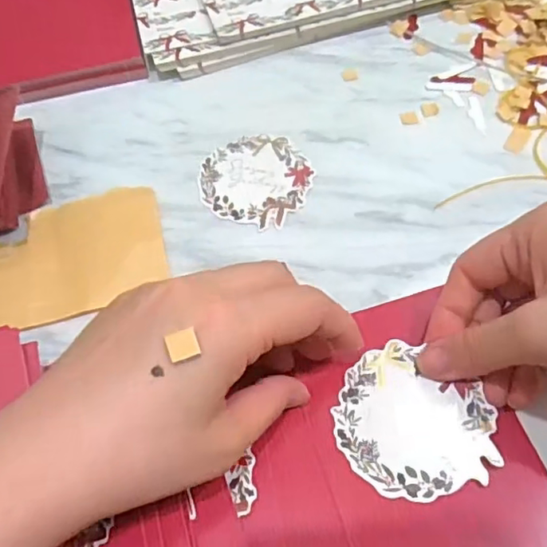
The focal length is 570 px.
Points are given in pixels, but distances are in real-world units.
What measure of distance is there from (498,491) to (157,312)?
0.16 m

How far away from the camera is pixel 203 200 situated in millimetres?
340

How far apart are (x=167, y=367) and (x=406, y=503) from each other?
125mm

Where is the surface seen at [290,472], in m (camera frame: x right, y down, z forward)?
(0.008, 0.089, 0.253)

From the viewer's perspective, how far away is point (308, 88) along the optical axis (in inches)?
15.22

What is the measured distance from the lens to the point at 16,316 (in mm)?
299

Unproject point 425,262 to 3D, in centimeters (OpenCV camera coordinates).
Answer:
(8.3, -0.6, 31.1)

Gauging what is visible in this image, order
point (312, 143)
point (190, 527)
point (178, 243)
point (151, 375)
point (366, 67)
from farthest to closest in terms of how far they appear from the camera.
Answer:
point (366, 67)
point (312, 143)
point (178, 243)
point (190, 527)
point (151, 375)

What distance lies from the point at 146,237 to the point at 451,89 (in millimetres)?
222

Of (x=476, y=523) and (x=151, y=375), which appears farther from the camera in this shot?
(x=476, y=523)

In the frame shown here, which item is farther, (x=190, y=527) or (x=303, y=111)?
(x=303, y=111)

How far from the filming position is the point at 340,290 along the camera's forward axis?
30.2 cm

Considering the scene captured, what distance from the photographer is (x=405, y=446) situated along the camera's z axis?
255 mm

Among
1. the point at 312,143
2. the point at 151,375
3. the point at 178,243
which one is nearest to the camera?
the point at 151,375

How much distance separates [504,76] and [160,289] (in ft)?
0.95

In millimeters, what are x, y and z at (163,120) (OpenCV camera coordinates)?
(-73, -102, 379)

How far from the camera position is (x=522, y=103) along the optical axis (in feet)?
1.19

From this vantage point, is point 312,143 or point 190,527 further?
point 312,143

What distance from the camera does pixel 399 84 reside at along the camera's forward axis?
38.3cm

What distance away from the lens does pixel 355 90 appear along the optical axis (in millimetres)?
383

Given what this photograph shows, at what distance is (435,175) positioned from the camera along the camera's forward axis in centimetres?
34.0

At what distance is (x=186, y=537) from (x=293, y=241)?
0.16m
